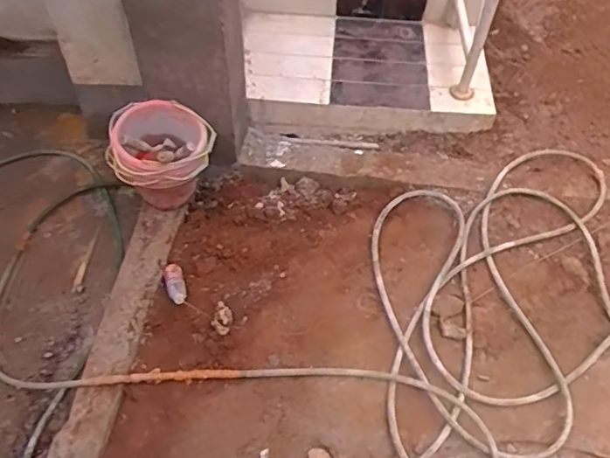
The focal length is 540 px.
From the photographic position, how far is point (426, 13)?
248.7cm

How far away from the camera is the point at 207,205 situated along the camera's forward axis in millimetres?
2055

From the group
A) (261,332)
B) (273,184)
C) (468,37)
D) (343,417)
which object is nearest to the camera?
(343,417)

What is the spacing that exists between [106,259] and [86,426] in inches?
22.93

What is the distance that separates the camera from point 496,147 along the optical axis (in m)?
2.17

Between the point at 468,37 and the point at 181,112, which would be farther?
the point at 468,37

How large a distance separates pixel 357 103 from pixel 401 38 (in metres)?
0.47

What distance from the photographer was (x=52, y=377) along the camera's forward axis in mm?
1660

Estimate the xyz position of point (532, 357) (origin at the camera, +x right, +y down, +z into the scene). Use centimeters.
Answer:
(68.7, 38.6, 164.4)

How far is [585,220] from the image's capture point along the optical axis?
6.370ft

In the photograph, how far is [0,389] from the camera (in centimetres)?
161.2

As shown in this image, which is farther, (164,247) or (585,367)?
(164,247)

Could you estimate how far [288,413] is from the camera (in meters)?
1.55

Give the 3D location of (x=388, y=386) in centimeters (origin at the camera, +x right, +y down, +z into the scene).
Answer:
(24.3, 45.9, 158.5)

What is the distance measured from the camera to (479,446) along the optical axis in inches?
58.68

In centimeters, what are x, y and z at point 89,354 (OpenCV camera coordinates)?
(-65.2, 38.0, 165.0)

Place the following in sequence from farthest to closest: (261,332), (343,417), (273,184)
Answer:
(273,184) > (261,332) > (343,417)

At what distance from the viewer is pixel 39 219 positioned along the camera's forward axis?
2.05 m

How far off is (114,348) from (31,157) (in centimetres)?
100.3

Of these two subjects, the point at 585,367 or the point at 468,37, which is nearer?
the point at 585,367

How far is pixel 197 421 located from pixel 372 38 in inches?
70.95

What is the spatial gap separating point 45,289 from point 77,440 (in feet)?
1.85

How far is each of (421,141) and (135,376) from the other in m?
1.41
